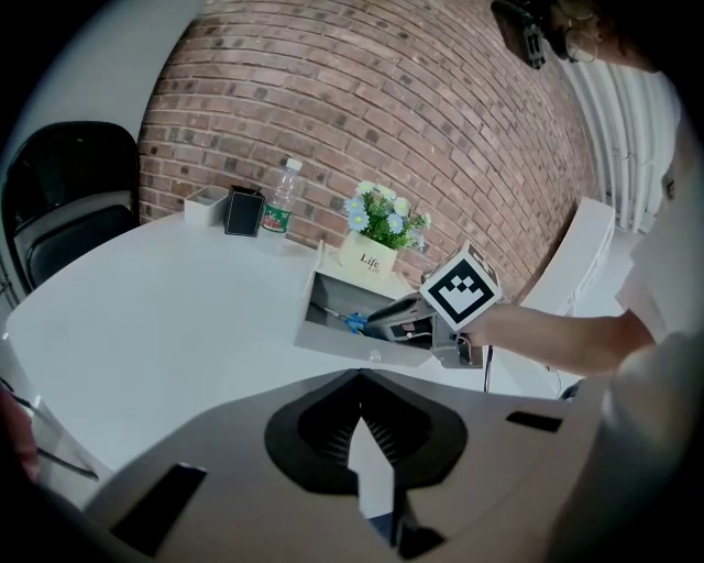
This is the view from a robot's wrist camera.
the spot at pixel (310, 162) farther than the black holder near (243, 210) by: 0.058 meters
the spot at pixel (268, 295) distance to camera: 0.281 meters
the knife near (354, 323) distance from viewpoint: 0.290 meters
